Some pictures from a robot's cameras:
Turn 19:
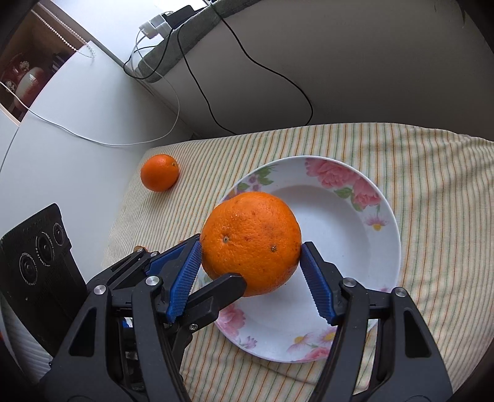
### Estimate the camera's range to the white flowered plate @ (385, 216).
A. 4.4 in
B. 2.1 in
A

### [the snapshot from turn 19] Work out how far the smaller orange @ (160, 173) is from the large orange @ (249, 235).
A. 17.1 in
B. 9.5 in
B

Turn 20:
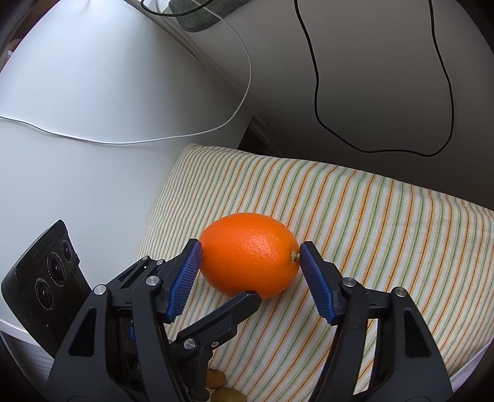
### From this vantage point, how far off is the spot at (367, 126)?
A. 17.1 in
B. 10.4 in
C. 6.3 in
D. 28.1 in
B

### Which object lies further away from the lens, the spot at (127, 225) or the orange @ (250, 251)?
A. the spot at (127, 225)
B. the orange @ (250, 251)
A

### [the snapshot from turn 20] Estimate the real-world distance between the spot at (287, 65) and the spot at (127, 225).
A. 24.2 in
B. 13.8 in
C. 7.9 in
B

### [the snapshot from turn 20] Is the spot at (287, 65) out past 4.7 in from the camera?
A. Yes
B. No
A

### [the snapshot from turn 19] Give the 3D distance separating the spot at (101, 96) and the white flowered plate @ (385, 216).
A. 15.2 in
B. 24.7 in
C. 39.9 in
B

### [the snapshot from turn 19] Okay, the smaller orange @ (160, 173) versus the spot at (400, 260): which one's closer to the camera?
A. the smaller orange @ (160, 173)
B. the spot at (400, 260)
B

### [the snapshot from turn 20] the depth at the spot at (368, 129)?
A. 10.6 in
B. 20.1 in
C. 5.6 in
A

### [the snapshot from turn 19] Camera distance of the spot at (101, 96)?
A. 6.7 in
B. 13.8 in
B

